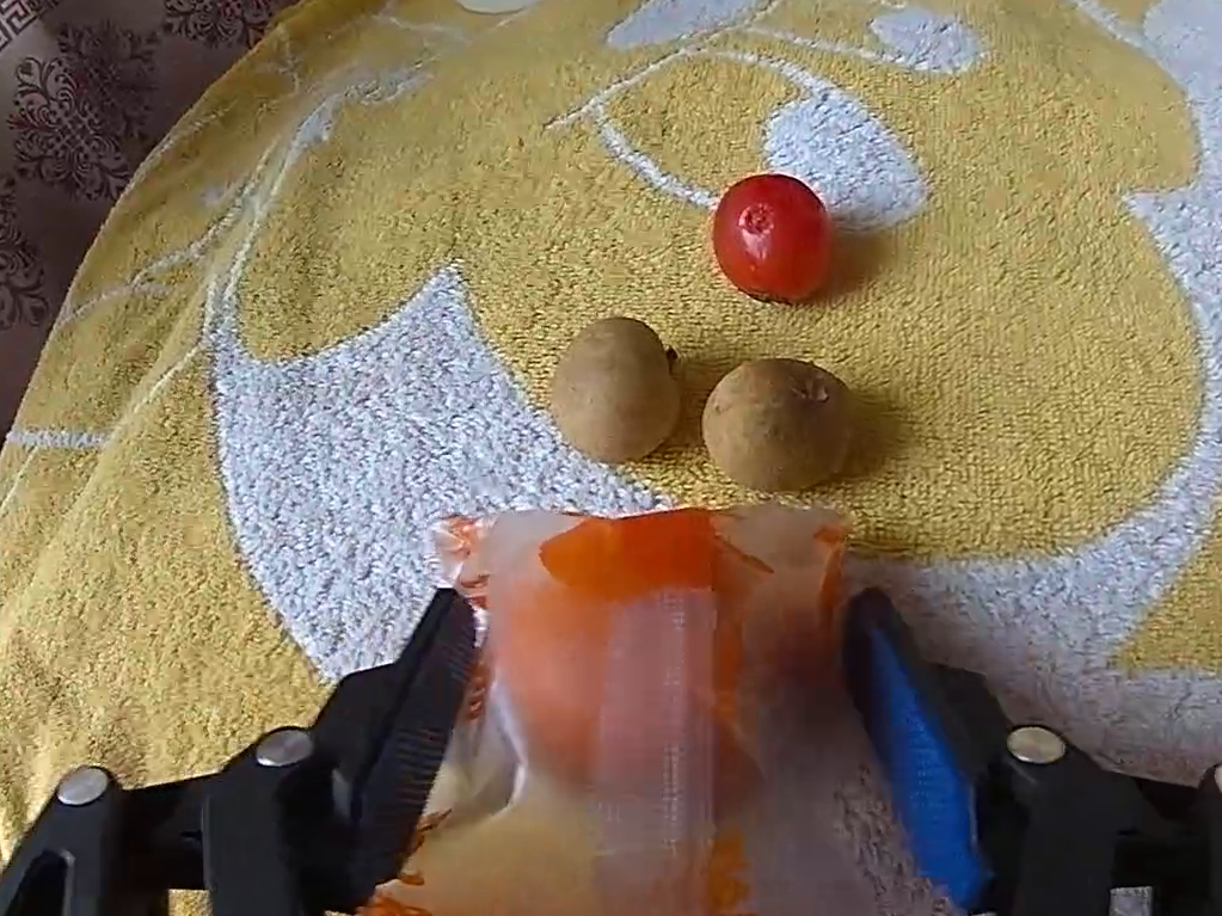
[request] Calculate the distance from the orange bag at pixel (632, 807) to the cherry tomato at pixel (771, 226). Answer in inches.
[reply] 4.7in
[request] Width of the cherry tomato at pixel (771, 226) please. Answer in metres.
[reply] 0.026m or so.
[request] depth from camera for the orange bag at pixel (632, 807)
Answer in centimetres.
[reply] It's 7.6cm away.
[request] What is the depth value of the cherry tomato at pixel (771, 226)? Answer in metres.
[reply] Looks like 0.153m.
